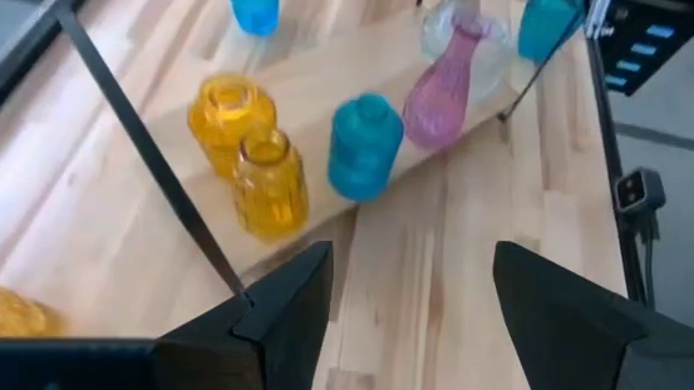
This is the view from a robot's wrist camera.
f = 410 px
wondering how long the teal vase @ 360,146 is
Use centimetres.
About 10.6 cm, I think.

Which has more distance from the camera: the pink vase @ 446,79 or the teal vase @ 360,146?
Looks like the pink vase.

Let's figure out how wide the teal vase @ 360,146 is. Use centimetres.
5.8 cm

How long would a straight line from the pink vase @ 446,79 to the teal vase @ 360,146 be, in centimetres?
Roughly 12.0 cm.

